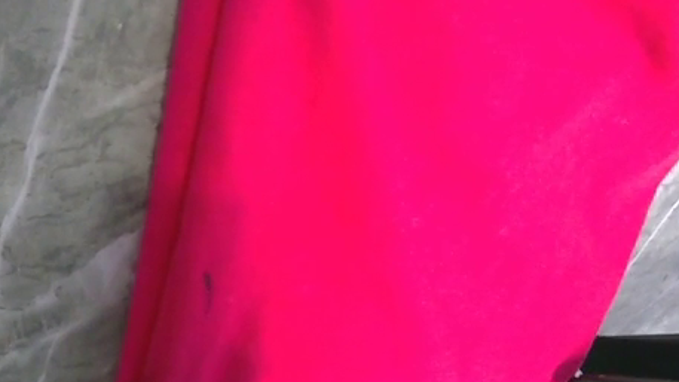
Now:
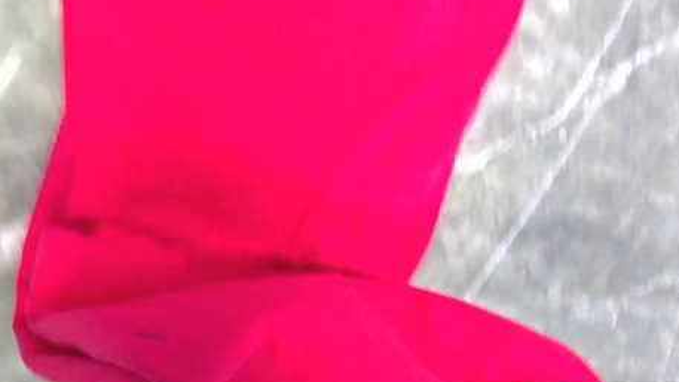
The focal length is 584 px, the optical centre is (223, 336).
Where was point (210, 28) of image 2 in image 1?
out of view
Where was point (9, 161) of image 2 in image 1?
[107, 126]
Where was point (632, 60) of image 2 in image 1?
out of view
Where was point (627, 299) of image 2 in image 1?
out of view
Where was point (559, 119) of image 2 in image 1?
out of view
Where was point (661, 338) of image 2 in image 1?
out of view
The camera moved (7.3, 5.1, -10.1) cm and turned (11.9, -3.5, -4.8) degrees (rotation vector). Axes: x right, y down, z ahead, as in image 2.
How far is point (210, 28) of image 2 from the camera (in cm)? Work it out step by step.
Match in image 1: out of view, so can't triangulate
Estimated depth ~ 24.5 cm
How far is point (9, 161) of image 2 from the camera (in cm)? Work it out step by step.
Match in image 1: (107, 126)
Lens distortion: small
Without the rotation = (107, 126) rotated by (-11.9, 3.5, 4.8) degrees = (161, 250)
Shift in x = 161 - 9 = 152 px
Pixels from centre = 161 - 223 = -62 px
Depth = (focal length * move right - pixels from centre * move ahead) / shift = (584 * 7.3 - (-62) * (-10.1)) / 152 = (4263.2 - 626.2) / 152 = 3637 / 152 = 23.9 cm
